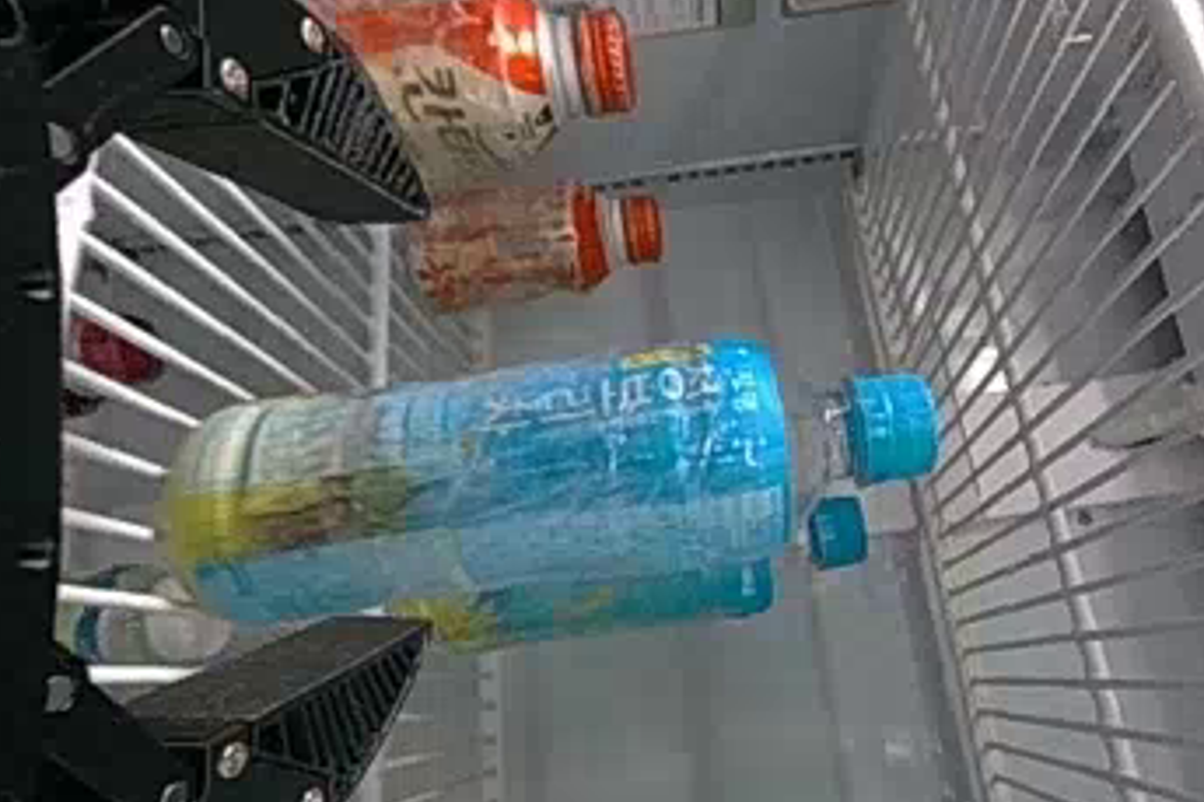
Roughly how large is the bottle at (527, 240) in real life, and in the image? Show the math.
Actual span ≈ 12.8 cm
Endpoints: (415, 259), (660, 218)
Span in the image = sqrt((660 - 415)^2 + (259 - 218)^2) = 248 px
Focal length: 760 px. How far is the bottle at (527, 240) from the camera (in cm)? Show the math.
Distance from the camera = focal length * actual span / span in the image = 760 * 12.8 / 248 = 39.2 cm
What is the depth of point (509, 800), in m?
0.444
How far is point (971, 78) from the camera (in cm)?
34.0
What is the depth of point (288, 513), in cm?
19.3
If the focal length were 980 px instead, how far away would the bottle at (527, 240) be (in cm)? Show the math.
Distance from the camera = focal length * actual span / span in the image = 980 * 12.8 / 248 = 50.6 cm
